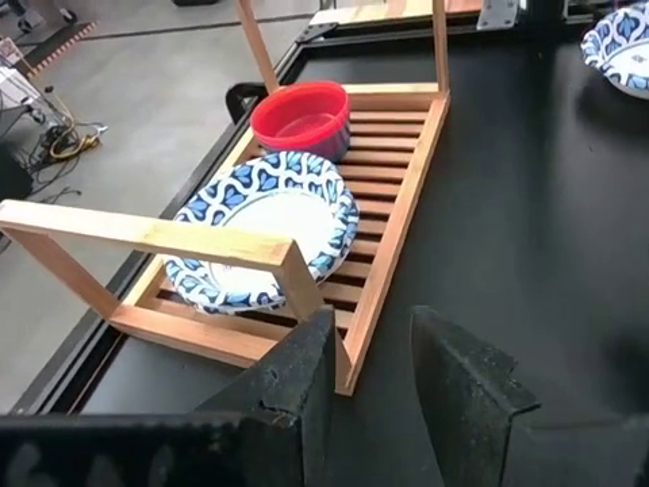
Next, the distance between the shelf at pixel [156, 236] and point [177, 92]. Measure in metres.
2.92 m
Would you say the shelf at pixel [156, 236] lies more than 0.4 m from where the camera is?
No
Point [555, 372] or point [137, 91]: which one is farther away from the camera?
Point [137, 91]
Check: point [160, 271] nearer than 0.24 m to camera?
No
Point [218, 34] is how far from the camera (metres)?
3.33 m
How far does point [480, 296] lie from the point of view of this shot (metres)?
0.37 m
